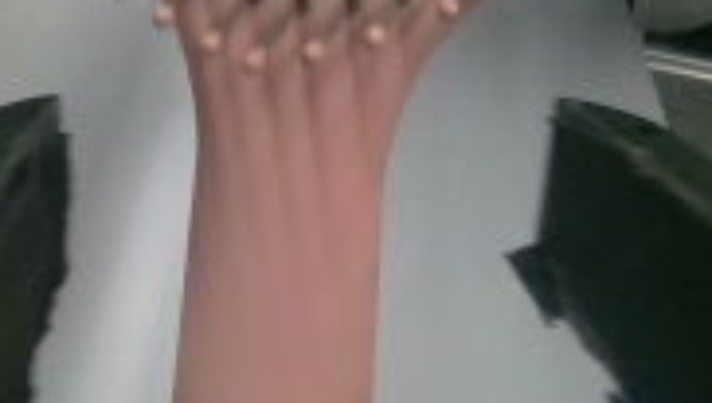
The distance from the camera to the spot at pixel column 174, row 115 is 25.2 centimetres.
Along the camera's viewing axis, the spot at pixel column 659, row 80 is 138.8 centimetres out.
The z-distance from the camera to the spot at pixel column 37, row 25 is 26.5 centimetres.
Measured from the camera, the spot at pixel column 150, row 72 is 26.2 centimetres away.
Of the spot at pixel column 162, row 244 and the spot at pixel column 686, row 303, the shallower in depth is the spot at pixel column 686, row 303.
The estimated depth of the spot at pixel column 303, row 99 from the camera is 7.9 centimetres.
